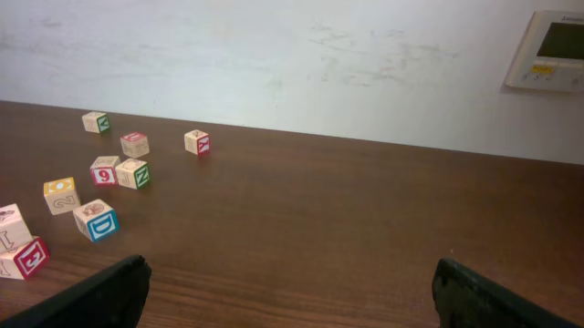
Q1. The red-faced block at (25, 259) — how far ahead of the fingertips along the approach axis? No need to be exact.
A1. 14 cm.

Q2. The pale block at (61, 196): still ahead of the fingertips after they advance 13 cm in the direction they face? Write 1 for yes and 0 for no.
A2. 1

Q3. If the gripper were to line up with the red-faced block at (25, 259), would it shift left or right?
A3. Left.

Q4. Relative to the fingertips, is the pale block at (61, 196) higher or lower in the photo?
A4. Higher.

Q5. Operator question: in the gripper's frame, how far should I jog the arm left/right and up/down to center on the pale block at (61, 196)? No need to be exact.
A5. 28 cm to the left and 11 cm down.

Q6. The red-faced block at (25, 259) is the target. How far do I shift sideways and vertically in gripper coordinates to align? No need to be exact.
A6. 25 cm to the left and 12 cm down.

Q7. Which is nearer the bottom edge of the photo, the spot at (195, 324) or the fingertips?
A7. The spot at (195, 324).

